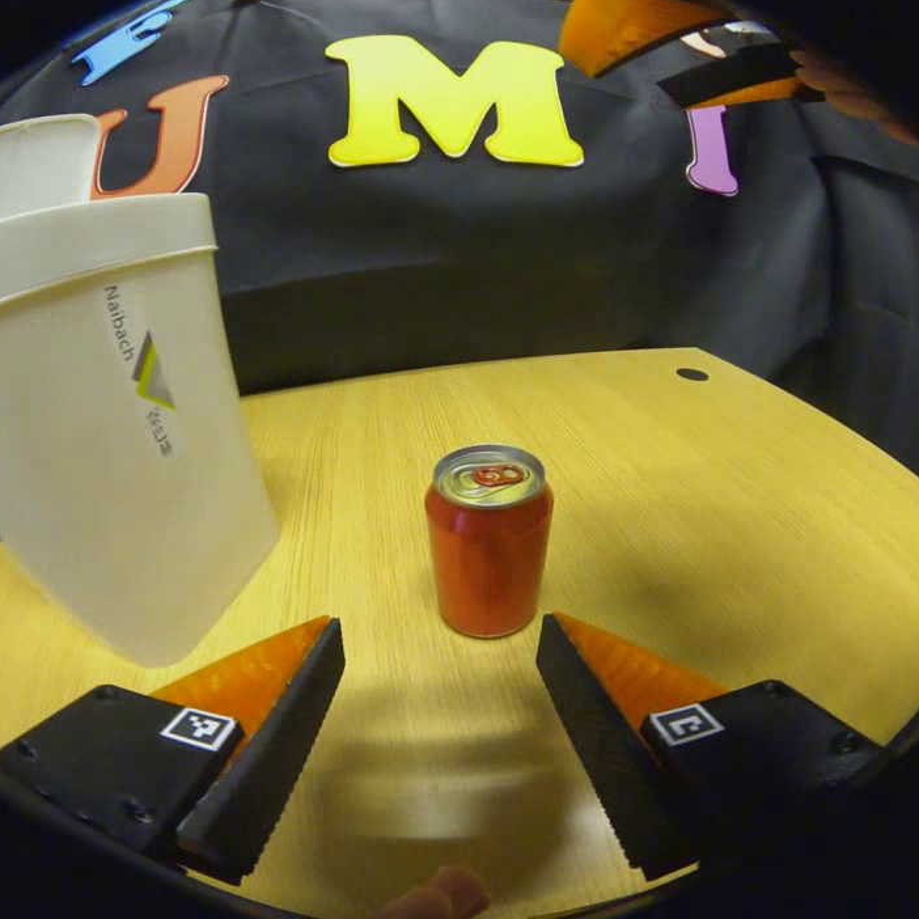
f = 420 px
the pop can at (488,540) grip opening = 0.054 m.
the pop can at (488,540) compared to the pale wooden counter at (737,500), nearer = The pop can.
